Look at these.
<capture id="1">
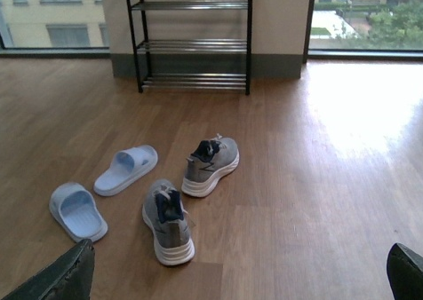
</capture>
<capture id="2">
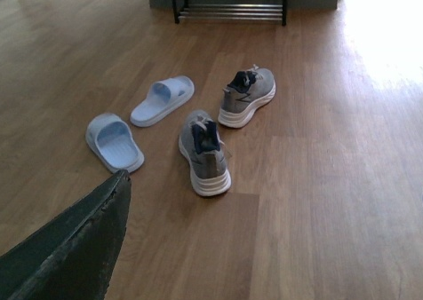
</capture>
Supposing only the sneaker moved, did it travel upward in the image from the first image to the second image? yes
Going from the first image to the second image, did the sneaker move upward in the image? yes
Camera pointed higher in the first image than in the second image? yes
